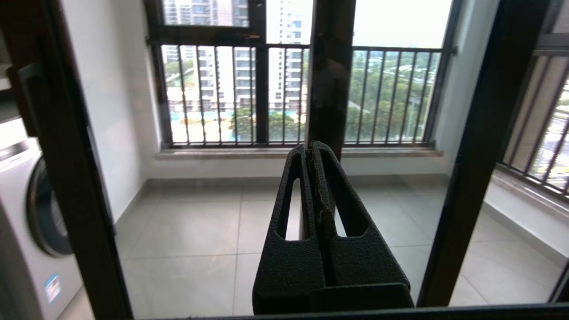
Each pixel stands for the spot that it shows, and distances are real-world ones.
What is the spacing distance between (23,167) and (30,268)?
0.374m

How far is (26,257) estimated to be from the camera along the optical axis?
1011 mm

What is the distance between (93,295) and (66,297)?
0.771 metres

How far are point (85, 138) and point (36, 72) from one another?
140 mm

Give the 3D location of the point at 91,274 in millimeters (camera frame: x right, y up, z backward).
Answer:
(-462, -269, -678)

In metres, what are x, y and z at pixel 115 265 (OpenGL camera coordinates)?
(-0.421, -0.260, -0.709)

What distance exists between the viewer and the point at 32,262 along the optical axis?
1.039 meters

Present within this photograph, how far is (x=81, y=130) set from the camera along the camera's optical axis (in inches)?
22.49

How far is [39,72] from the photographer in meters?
0.507

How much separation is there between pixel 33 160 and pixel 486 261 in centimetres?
223.3

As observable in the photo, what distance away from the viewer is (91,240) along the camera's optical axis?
2.143 ft

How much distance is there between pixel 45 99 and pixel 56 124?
0.160 ft

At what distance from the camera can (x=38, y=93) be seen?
0.515 m

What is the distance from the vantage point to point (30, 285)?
1.030 m

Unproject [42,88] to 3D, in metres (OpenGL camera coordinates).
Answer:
(-0.442, 0.134, -0.516)

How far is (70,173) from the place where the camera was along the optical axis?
58.7 centimetres

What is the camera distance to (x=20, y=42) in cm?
48.1

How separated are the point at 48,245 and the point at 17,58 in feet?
3.030
